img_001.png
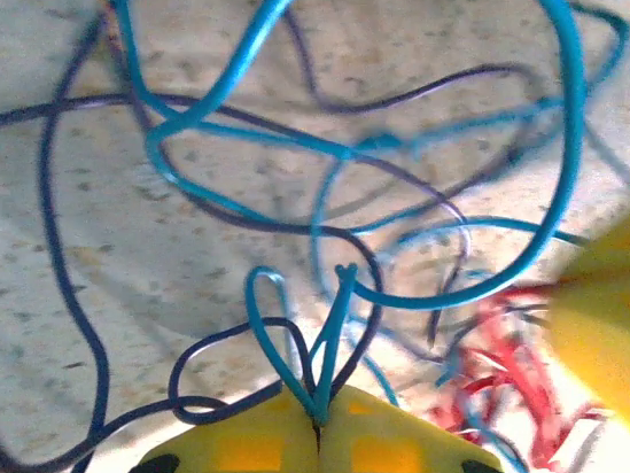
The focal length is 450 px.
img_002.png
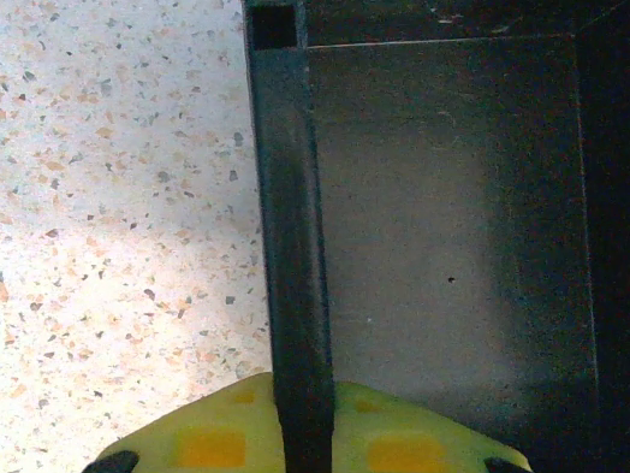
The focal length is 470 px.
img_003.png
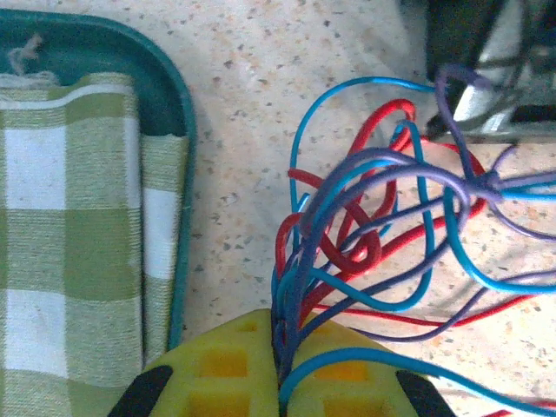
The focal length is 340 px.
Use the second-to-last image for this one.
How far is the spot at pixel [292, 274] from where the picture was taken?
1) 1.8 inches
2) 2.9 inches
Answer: 2
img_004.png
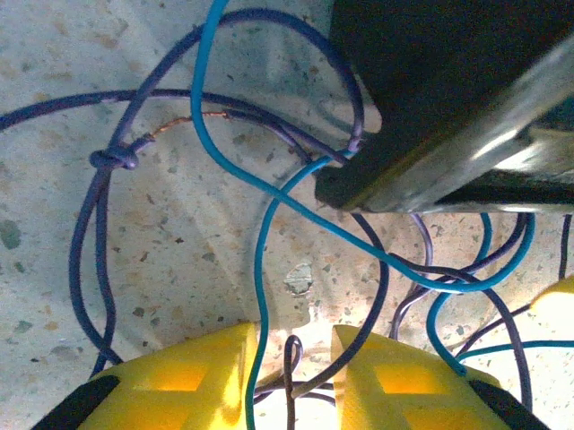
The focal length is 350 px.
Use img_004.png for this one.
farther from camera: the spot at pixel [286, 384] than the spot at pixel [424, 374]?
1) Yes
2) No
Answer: 1
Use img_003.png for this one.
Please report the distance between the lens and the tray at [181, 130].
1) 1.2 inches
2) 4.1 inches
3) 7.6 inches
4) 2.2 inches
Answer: 2
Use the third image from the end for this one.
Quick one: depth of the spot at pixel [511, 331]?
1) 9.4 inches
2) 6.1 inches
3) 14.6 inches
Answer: 2
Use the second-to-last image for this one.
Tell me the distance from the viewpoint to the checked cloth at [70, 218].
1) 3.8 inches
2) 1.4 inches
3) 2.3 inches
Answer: 1
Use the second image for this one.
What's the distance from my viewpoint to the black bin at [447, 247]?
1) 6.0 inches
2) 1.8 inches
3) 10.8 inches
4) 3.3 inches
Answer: 1
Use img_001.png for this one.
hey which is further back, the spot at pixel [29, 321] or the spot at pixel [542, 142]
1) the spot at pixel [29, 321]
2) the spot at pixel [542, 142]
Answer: 2
